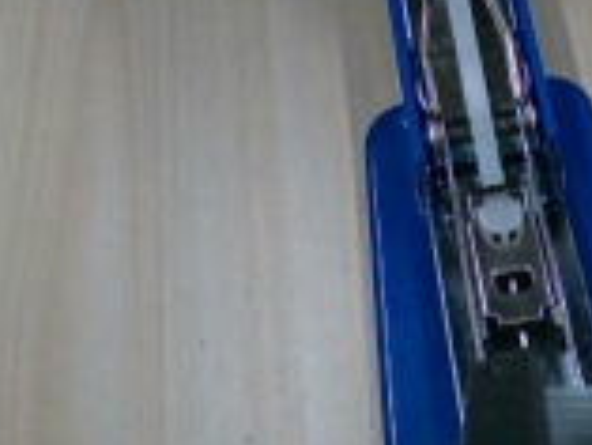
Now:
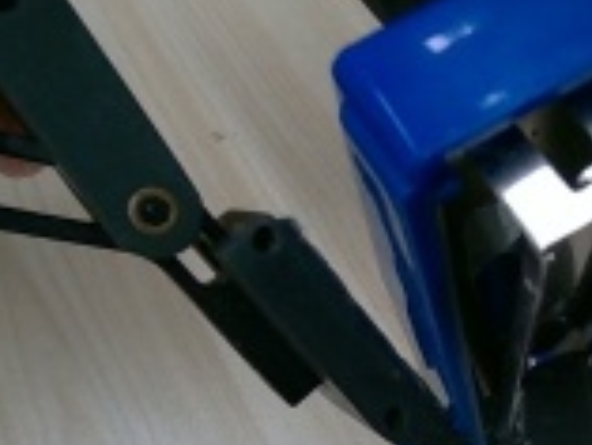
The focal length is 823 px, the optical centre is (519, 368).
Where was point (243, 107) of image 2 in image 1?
out of view
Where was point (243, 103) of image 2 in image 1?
out of view
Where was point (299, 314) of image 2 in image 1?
moved
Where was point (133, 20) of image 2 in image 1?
out of view
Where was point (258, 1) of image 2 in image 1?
out of view
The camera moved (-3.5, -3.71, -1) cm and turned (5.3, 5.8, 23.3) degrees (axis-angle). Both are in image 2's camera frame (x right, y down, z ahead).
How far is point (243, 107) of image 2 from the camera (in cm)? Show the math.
In image 1: out of view, so can't triangulate
Depth by eye ≈ 23.4 cm
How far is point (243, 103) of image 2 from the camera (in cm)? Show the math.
In image 1: out of view, so can't triangulate
Depth by eye ≈ 23.4 cm
